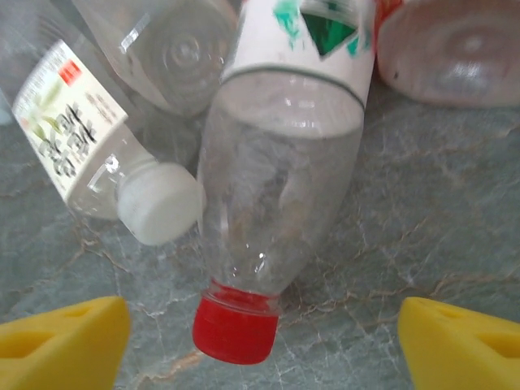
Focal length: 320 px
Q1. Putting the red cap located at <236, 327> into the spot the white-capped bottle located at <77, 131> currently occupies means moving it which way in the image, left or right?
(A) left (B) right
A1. (A)

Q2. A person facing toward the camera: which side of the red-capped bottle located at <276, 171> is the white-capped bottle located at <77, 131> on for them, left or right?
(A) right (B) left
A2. (A)

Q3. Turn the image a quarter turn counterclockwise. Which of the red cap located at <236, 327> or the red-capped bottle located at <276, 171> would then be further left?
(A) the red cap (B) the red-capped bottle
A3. (B)

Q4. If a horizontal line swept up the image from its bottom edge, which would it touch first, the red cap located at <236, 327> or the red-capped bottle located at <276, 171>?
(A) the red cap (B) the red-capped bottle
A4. (A)

